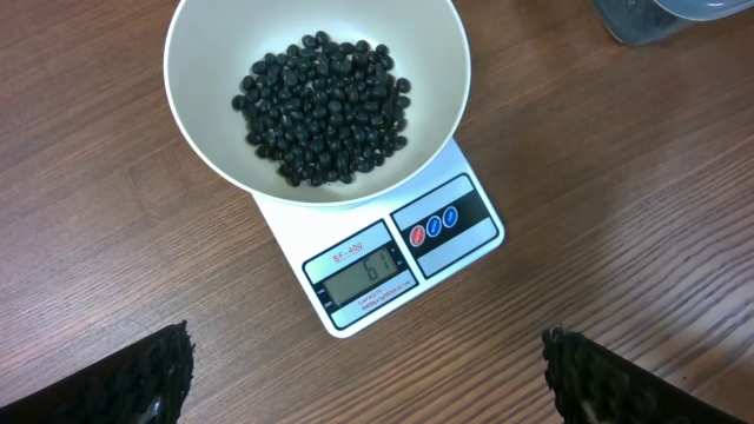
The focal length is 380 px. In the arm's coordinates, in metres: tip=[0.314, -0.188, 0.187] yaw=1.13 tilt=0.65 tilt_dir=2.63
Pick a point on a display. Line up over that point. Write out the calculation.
Display: pixel (375, 269)
Spot straight below the gripper: (362, 307)
Error right in the picture ≈ 0.008 m
Error up in the picture ≈ 0.027 m
Picture right, in the arm's axes = (cos(yaw), sin(yaw)) = (cos(1.13), sin(1.13)) = (0.427, 0.904)
Picture up, in the arm's axes = (-sin(yaw), cos(yaw)) = (-0.904, 0.427)
Move = error right × picture right + error up × picture up = 0.008 × (0.427, 0.904) + 0.027 × (-0.904, 0.427) = (-0.021, 0.019) m
Target = tip + move = (0.314, -0.188) + (-0.021, 0.019) = (0.293, -0.169) m
Distance to move = √((-0.021)² + 0.019²) = 0.028 m
Lined up to begin with (within 0.02 m)? 0.028 ≥ 0.02, so no
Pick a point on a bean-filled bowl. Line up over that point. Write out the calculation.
Bean-filled bowl: pixel (273, 113)
Spot straight below the gripper: (362, 307)
Error right in the picture ≈ -0.065 m
Error up in the picture ≈ 0.131 m
Picture right, in the arm's axes = (cos(yaw), sin(yaw)) = (cos(1.13), sin(1.13)) = (0.427, 0.904)
Picture up, in the arm's axes = (-sin(yaw), cos(yaw)) = (-0.904, 0.427)
Move = error right × picture right + error up × picture up = -0.065 × (0.427, 0.904) + 0.131 × (-0.904, 0.427) = (-0.146, -0.003) m
Target = tip + move = (0.314, -0.188) + (-0.146, -0.003) = (0.168, -0.191) m
Distance to move = √((-0.146)² + (-0.003)²) = 0.146 m
Lined up to begin with (within 0.02 m)? 0.146 ≥ 0.02, so no
